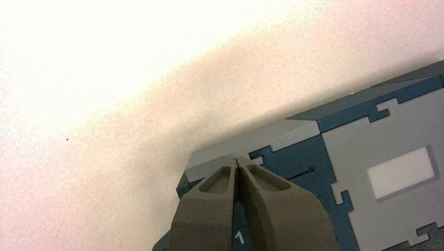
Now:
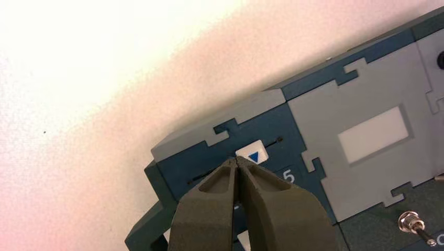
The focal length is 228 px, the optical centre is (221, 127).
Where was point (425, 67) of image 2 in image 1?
out of view
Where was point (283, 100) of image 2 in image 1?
[318, 132]
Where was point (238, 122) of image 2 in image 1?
[273, 149]
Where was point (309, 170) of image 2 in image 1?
[338, 202]
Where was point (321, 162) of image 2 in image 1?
[349, 195]
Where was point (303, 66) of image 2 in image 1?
[325, 98]
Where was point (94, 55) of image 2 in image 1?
[126, 69]
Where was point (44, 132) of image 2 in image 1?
[67, 139]
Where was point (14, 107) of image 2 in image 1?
[41, 113]
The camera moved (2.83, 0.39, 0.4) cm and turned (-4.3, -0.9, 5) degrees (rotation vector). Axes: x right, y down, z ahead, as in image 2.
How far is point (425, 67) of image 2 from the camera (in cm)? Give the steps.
Match in image 1: out of view, so can't triangulate
Estimated depth: about 15.8 cm
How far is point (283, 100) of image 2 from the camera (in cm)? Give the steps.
Match in image 1: (318, 132)
Lens distortion: small
Without the rotation = (318, 132) rotated by (4.3, 0.9, -5) degrees = (322, 106)
Disparity in x = 322 - 283 = 39 px
Pixels from centre = 322 - 221 = 101 px
Depth = (focal length * move right - pixels from centre * move ahead) / disparity = (228 * 2.83 - 101 * 0.4) / 39 = (645.24 - 40.4) / 39 = 604.84 / 39 = 15.5 cm
